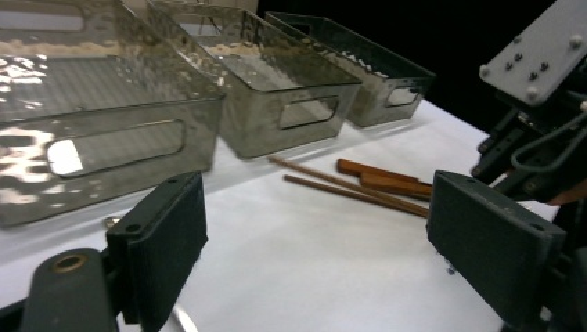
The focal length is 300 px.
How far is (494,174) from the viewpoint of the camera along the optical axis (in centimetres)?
25.2

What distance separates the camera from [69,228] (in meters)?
0.194

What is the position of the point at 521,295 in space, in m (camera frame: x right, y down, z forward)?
(0.052, 0.030, 0.068)

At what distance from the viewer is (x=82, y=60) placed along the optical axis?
1.200 feet

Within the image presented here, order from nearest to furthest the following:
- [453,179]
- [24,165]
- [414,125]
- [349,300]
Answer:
[453,179] < [24,165] < [349,300] < [414,125]

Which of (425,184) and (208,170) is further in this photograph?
(425,184)

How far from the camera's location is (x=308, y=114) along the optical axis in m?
0.396

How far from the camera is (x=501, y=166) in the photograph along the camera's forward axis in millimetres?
247

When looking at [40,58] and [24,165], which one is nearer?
[24,165]

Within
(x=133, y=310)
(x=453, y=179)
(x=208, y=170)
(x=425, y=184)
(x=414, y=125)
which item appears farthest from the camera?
(x=414, y=125)

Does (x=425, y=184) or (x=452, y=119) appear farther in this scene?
(x=452, y=119)

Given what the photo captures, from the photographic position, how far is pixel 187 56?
32.6 cm

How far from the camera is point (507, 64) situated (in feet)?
0.683

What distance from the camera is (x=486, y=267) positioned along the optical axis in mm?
77

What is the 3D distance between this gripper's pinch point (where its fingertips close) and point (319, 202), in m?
0.169

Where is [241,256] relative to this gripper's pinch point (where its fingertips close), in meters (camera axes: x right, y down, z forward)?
(-0.046, 0.057, 0.100)

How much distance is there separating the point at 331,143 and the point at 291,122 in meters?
0.057

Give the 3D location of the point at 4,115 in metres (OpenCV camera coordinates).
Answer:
(-0.250, -0.044, 0.259)

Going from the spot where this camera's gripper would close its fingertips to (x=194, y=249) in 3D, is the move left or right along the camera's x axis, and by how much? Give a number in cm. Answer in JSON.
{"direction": "left", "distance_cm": 4.0}

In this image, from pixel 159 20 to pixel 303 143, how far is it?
0.757 ft

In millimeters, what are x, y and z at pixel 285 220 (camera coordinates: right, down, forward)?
(-6, 45, 252)

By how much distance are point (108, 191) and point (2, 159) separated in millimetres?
63

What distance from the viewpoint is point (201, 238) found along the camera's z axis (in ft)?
0.325

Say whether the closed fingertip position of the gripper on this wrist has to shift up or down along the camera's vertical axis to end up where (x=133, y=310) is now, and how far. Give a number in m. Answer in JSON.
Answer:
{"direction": "down", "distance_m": 0.025}

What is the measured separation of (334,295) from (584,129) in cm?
19.2

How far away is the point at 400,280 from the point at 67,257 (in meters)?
0.228

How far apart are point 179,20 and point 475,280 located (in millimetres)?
472
